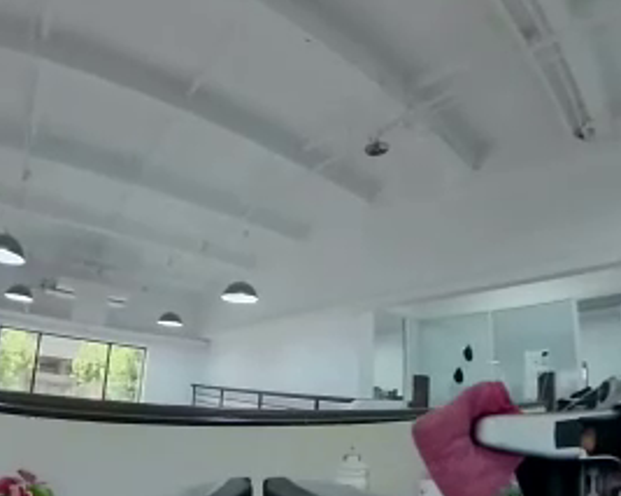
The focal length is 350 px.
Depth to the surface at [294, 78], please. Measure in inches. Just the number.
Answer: 123.4
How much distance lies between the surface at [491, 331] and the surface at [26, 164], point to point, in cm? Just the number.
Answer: 673.2
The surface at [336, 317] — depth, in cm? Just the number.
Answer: 506.5
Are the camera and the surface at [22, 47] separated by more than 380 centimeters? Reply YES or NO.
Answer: NO
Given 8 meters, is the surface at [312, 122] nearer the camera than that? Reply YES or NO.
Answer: YES
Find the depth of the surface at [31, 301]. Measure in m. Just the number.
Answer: 4.664
